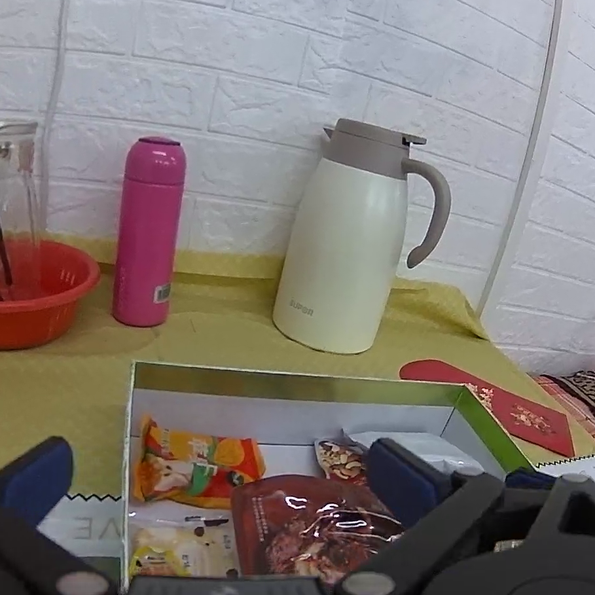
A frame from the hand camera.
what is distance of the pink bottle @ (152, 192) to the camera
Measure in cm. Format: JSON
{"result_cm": 46.1}
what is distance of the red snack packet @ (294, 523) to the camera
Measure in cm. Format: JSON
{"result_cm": 23.2}
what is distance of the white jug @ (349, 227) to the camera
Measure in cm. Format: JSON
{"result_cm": 49.4}
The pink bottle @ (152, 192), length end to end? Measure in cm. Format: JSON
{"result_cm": 19.8}
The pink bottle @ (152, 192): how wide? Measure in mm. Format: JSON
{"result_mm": 59}
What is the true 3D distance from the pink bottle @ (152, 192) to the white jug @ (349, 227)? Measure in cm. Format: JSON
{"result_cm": 20.5}
